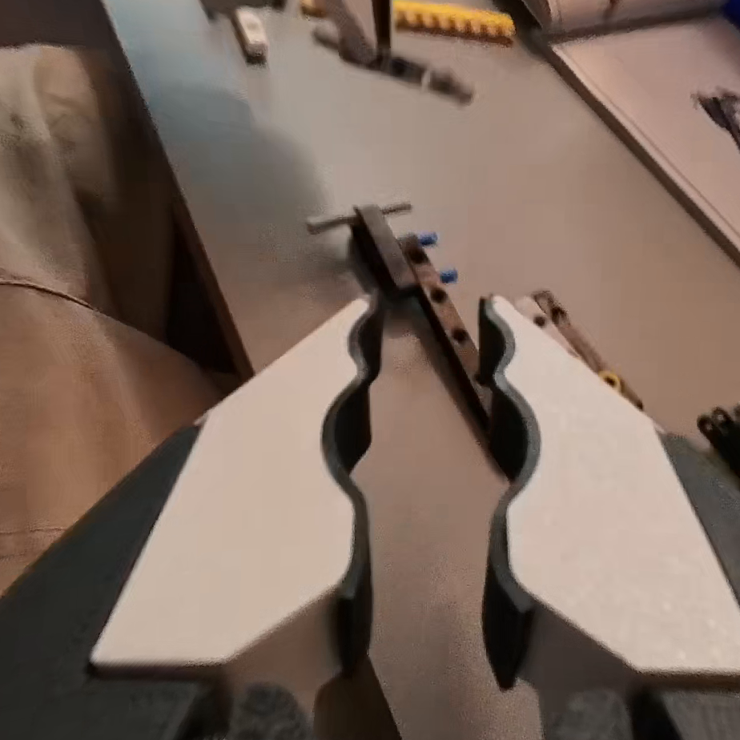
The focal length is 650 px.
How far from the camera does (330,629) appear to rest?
0.072m

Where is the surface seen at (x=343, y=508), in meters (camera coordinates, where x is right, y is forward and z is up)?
(-0.003, 0.082, -0.017)

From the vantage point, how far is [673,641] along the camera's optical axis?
0.208 ft

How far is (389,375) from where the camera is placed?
210 millimetres

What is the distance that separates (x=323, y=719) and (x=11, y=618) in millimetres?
115

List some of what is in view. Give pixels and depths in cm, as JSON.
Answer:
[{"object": "black beam", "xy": [428, 279], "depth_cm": 21.7}, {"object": "yellow beam", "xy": [452, 21], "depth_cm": 30.5}]

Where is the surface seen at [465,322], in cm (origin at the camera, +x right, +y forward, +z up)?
(3.5, 22.3, 1.7)

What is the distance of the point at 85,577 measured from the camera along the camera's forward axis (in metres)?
0.076

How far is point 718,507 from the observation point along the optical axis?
0.077m

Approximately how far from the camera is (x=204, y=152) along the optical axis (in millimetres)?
250

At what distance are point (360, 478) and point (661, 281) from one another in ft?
0.477

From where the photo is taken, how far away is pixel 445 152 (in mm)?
267

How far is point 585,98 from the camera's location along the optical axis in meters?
0.298
